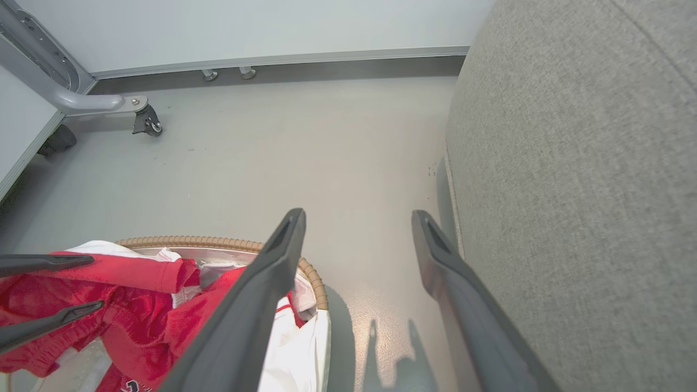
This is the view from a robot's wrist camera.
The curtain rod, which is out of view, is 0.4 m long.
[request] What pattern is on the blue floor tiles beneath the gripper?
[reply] The floor isn't blue tile; it is a smooth, plain grey surface.
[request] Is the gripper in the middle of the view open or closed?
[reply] It is open.
[request] Estimate, in the real 3D scene, the distance from the spot @ [572, 163] to the black caster @ [146, 121]. Give it in cm. A rough figure will do.
[reply] 86 centimeters
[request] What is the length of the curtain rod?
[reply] 0.4 m
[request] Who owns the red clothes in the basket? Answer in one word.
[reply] Unknown
